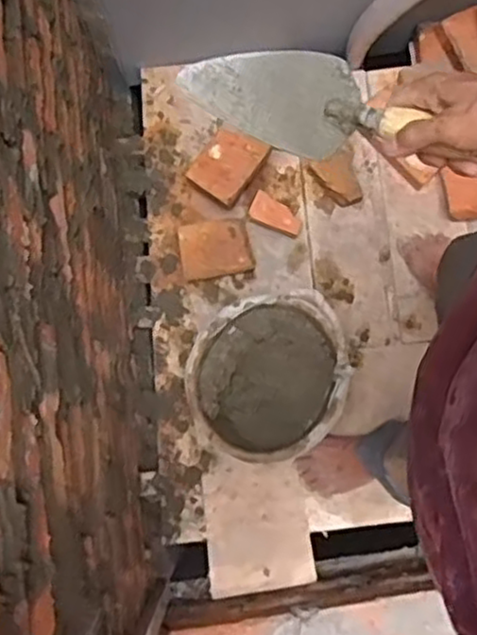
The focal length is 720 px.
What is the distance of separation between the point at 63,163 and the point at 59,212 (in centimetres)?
8.6

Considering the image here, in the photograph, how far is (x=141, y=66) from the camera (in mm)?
1360

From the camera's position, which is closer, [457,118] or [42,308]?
[457,118]

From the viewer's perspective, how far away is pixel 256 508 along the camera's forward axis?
1277 millimetres

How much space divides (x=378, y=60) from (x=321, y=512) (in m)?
0.884

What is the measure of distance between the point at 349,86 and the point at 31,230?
1.134 feet

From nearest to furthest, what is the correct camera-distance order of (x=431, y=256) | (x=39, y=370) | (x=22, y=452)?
(x=22, y=452)
(x=39, y=370)
(x=431, y=256)

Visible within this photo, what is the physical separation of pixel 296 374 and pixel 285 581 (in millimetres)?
349

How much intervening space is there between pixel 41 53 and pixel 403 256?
2.467 feet

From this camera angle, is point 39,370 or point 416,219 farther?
point 416,219

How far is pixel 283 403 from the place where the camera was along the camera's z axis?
118.4cm

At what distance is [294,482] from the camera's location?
1.280 metres

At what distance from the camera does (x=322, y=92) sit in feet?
1.957

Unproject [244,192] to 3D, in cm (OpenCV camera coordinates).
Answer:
(1.2, -23.9, 132.6)

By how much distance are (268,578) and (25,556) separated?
745 mm

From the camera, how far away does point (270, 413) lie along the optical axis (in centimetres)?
118.8

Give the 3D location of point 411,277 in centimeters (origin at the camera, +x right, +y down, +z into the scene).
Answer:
(32.3, -8.0, 132.4)

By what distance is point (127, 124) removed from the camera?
1.426m

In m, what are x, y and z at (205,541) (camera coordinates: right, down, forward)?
(-0.052, 0.366, 1.282)

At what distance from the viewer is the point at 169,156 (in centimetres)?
135.7

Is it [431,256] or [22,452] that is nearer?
[22,452]

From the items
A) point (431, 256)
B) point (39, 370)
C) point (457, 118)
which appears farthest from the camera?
point (431, 256)

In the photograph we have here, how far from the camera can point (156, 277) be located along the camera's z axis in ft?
4.421
